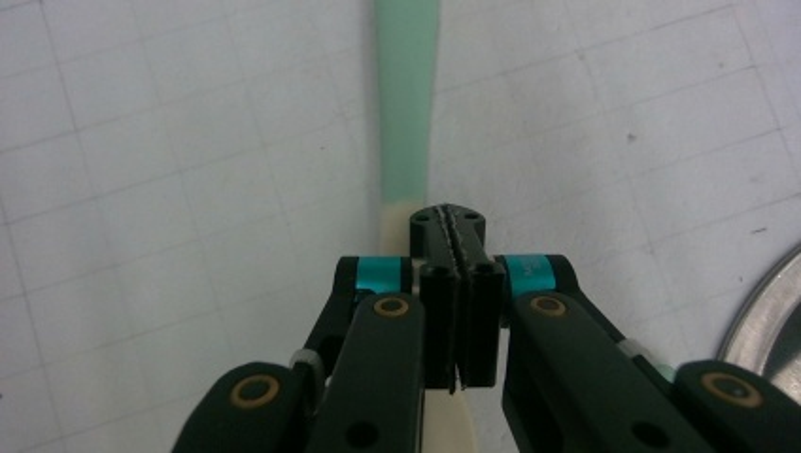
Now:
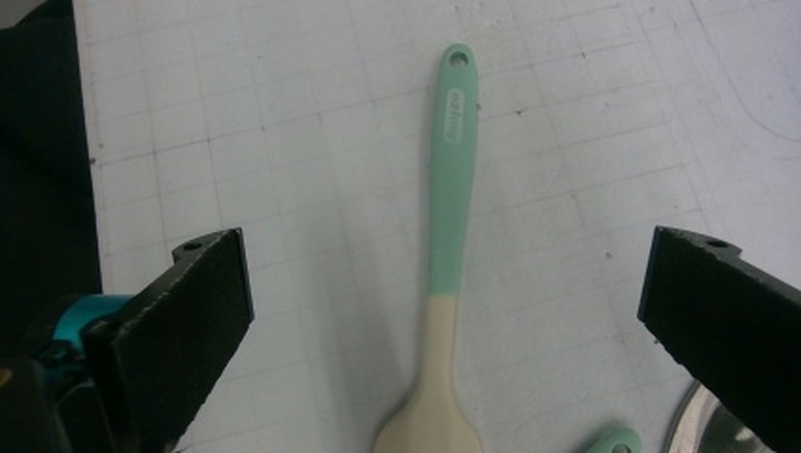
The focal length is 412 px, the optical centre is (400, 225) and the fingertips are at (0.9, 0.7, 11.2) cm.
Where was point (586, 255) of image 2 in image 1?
[601, 138]
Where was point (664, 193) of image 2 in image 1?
[705, 47]
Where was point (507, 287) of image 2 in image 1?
[493, 189]
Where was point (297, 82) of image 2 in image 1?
out of view
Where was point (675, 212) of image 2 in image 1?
[721, 72]
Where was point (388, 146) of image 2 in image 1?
out of view
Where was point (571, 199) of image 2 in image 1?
[578, 60]
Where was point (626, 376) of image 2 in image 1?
[658, 297]
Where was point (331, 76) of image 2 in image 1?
out of view
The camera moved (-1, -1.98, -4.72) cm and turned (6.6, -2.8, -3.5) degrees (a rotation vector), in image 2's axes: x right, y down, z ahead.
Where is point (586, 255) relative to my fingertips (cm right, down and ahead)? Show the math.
Same point in image 1: (601, 138)
Lens distortion: small
Corrected for the turn = (601, 138) rotated by (-6.6, 2.8, 3.5) degrees = (627, 198)
Parallax in y = 198 - 255 = -57 px
Pixels from centre = 198 - 225 = -27 px
Depth = (focal length * move down - pixels from centre * move ahead) / parallax = (412 * (-1.98) - (-27) * (-4.72)) / (-57) = (-815.76 - 127.44) / (-57) = -943.2 / (-57) = 16.5 cm
Right of the camera = (x - centre x) * depth / focal length = (586 - 400) * 16.5 / 412 = 7.4 cm
Down from the camera = (y - centre y) * depth / focal length = (255 - 225) * 16.5 / 412 = 1.2 cm
Offset = (right, down, depth) - fingertips = (7.4, 1.2, 16.5) - (0.9, 0.7, 11.2) = (6.5, 0.5, 5.3) cm
Would the fingertips close on that exact spot? no
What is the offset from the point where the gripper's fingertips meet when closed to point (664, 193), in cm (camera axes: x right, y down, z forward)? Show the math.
Same point in image 1: (705, 47)
Lens distortion: small
Corrected for the turn = (705, 47) rotated by (-6.6, 2.8, 3.5) degrees = (733, 114)
Parallax in y = 114 - 193 = -79 px
Pixels from centre = 114 - 225 = -111 px
Depth = (focal length * move down - pixels from centre * move ahead) / parallax = (412 * (-1.98) - (-111) * (-4.72)) / (-79) = (-815.76 - 523.92) / (-79) = -1339.68 / (-79) = 17.0 cm
Right of the camera = (x - centre x) * depth / focal length = (664 - 400) * 17.0 / 412 = 10.9 cm
Down from the camera = (y - centre y) * depth / focal length = (193 - 225) * 17.0 / 412 = -1.3 cm
Offset = (right, down, depth) - fingertips = (10.9, -1.3, 17.0) - (0.9, 0.7, 11.2) = (10.0, -2.0, 5.8) cm
Would the fingertips close on that exact spot? no
